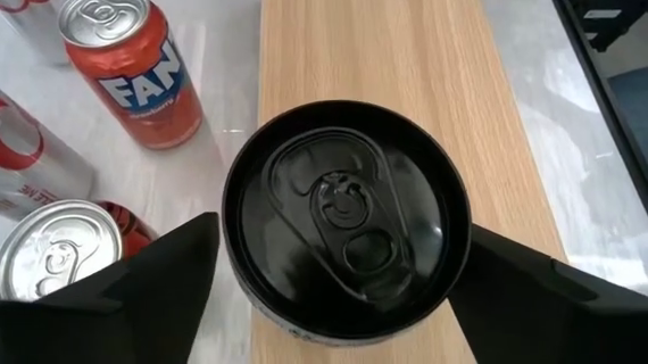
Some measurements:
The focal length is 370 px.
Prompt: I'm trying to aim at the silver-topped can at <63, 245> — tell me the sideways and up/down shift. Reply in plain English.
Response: Needs 10.9 cm left and 3.3 cm down to point at the silver-topped can at <63, 245>.

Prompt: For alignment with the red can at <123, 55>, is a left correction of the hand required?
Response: Yep

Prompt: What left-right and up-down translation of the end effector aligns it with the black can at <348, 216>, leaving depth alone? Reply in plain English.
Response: Roughly 0.4 cm right and 1.4 cm up.

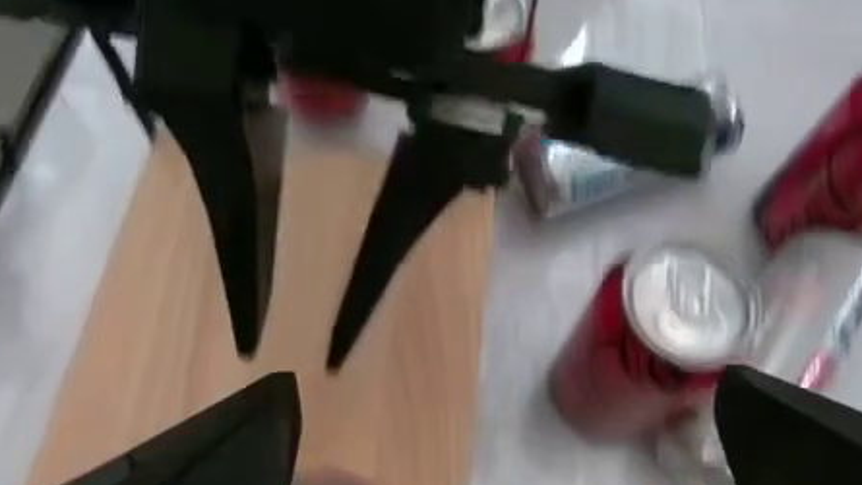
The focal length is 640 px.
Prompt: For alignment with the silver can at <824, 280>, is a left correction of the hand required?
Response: Nope

